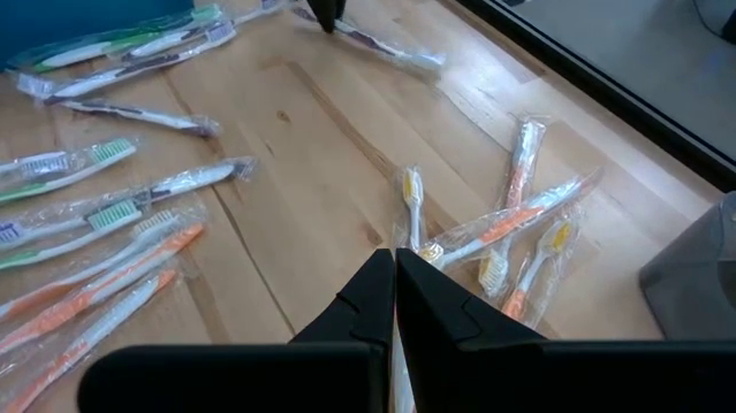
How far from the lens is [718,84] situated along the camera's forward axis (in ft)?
5.97

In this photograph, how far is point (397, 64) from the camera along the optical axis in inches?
15.34

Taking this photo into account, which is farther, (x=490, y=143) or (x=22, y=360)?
(x=490, y=143)

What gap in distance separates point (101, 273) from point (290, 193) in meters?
0.14

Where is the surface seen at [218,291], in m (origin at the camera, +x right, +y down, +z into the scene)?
(-0.099, 0.056, 0.248)

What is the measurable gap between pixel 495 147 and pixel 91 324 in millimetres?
326

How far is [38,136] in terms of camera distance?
310 mm

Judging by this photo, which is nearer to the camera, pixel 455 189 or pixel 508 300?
pixel 508 300

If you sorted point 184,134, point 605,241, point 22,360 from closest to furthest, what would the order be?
point 22,360, point 605,241, point 184,134

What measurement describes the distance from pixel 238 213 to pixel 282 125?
0.311 feet

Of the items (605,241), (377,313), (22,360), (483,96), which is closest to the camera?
(377,313)

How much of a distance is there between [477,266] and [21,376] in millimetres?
282

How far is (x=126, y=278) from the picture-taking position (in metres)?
0.24

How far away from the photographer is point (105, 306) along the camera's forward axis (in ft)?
0.77

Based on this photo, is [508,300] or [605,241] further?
[605,241]

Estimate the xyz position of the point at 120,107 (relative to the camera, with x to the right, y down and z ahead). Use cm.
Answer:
(-21.8, -8.7, 32.7)

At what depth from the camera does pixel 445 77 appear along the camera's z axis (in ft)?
1.25

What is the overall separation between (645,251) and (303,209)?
0.26 meters

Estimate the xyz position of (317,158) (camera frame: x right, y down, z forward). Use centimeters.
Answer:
(-4.2, -4.1, 31.5)

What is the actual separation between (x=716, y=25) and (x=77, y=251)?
9.777 feet

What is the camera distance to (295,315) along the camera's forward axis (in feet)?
0.80

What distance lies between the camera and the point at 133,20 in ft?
1.22

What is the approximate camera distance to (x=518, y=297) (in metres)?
0.25
